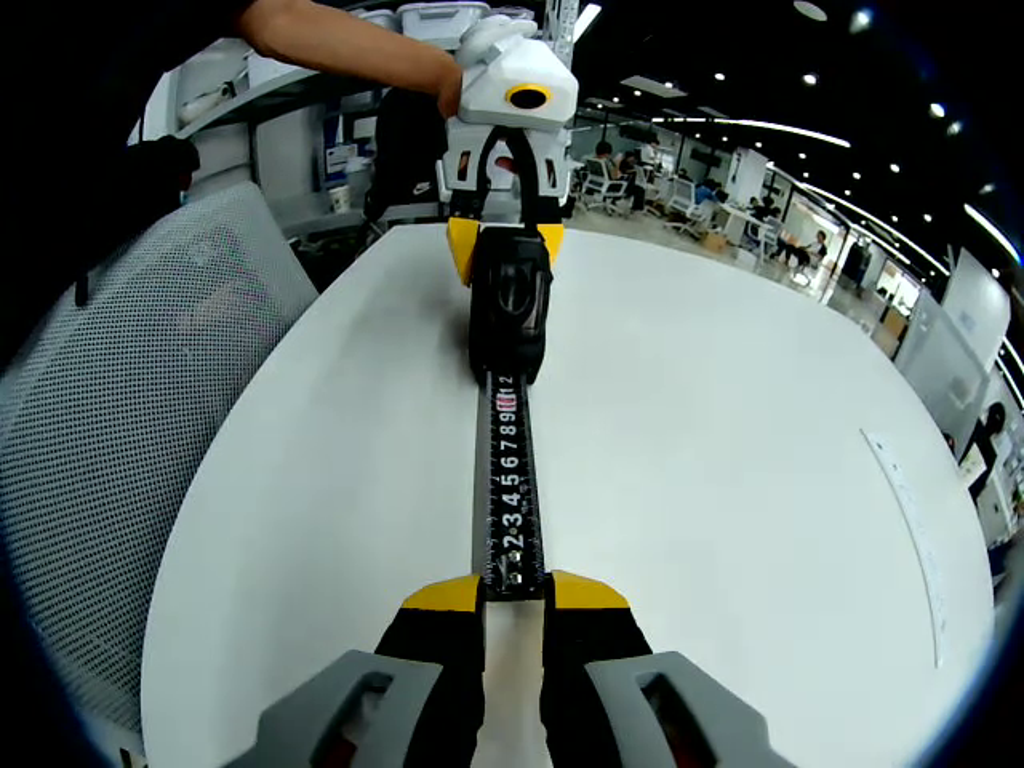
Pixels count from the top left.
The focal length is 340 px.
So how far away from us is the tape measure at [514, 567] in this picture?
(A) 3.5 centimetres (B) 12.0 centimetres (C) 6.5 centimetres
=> B
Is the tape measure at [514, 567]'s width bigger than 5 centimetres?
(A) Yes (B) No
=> B
